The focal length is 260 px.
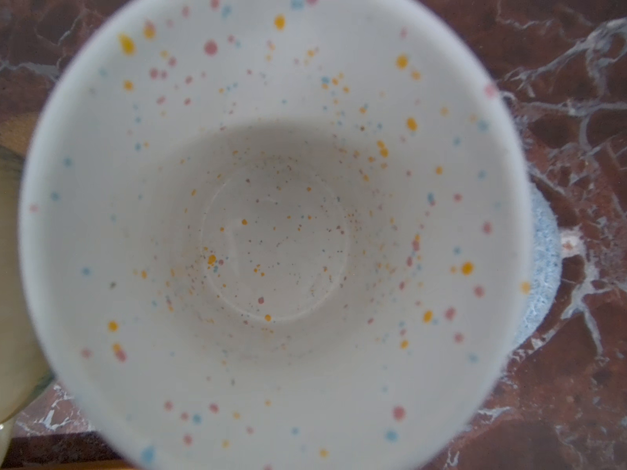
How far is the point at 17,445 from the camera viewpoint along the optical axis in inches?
5.27

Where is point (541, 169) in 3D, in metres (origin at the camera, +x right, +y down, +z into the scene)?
(0.130, -0.036, 0.174)

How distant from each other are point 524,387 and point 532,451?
0.040 meters

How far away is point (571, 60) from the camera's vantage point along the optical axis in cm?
17.2

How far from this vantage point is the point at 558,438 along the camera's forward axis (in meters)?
0.187

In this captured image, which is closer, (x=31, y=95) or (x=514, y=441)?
(x=31, y=95)

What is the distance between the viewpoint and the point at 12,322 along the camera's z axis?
0.063 m

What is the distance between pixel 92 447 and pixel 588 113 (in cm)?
34.3

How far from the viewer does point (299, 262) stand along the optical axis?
126 mm

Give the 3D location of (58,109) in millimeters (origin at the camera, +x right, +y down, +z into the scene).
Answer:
(-43, -20, 39)

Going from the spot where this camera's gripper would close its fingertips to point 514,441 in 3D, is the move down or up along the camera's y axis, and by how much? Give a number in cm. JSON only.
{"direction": "down", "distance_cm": 7.0}

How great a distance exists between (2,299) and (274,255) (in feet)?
0.298

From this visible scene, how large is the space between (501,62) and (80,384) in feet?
0.729

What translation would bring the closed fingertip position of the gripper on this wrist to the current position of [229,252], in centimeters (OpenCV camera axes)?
(-2.6, -4.3, 2.9)

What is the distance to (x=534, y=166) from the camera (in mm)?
173

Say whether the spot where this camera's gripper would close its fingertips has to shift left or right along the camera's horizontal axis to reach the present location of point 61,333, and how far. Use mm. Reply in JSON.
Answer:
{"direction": "left", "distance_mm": 28}

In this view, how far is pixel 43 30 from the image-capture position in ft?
0.411

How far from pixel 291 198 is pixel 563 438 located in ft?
0.728

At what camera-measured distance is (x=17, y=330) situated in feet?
0.210

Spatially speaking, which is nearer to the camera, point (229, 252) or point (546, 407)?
point (229, 252)

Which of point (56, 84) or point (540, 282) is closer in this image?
point (56, 84)

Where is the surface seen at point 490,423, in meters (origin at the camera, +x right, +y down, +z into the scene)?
(0.107, 0.109, 0.179)

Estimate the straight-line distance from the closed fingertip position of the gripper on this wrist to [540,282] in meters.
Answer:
0.163

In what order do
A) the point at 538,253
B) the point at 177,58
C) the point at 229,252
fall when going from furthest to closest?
the point at 538,253, the point at 229,252, the point at 177,58

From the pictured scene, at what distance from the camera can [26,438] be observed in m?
0.134

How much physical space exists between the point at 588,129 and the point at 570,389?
0.481 ft

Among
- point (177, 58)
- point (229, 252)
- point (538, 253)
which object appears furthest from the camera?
point (538, 253)
